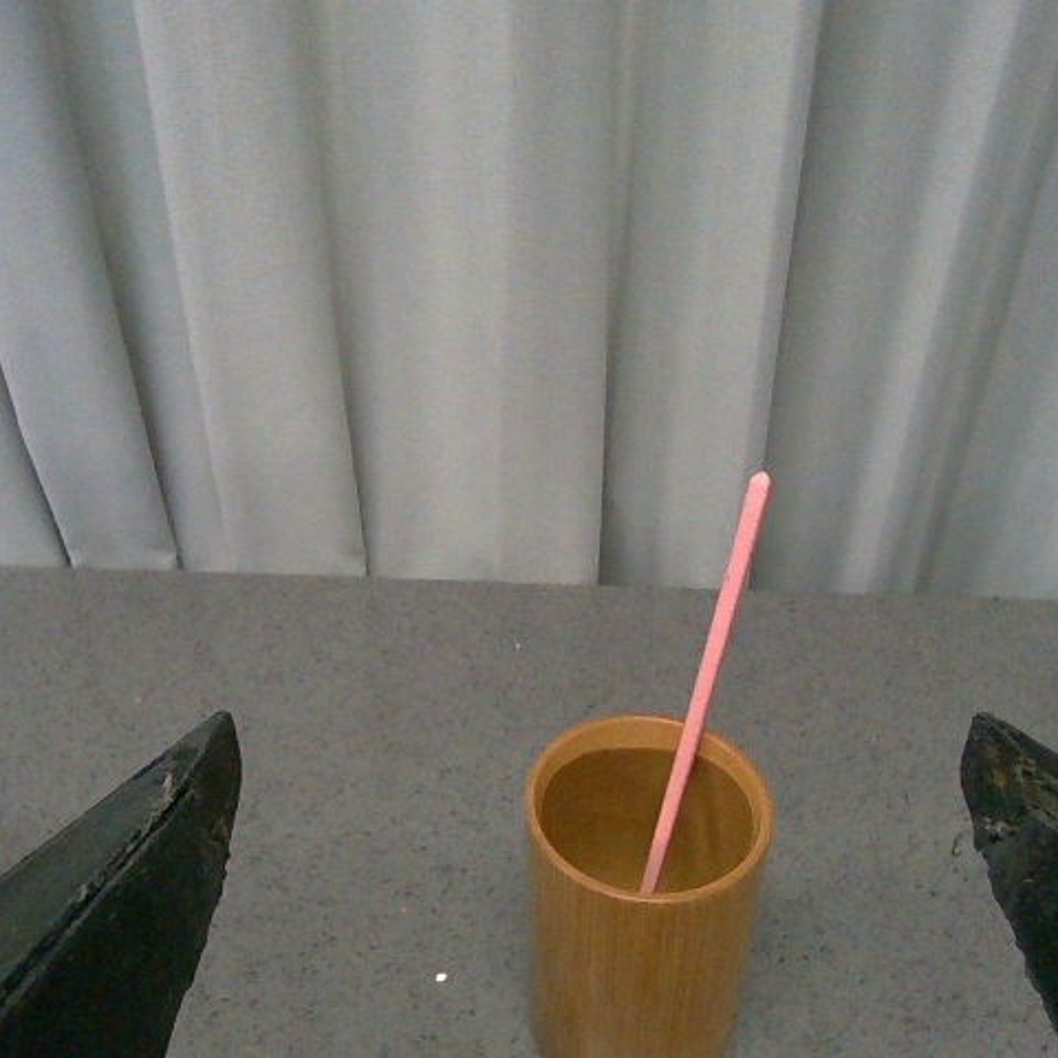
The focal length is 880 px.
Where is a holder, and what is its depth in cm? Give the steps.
Location: (649, 929)
Edge pixels: (532, 887), (759, 887)
Size in the image = 759 − 532 = 227 px
Actual size ≈ 7.3 cm
Depth = focal length × actual size ÷ size in the image = 880 × 7.3 ÷ 227 = 28.3 cm
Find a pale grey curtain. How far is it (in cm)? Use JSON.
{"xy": [512, 265], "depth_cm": 51.1}
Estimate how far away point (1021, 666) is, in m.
0.553
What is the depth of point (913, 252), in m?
0.532
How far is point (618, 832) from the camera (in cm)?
34.7
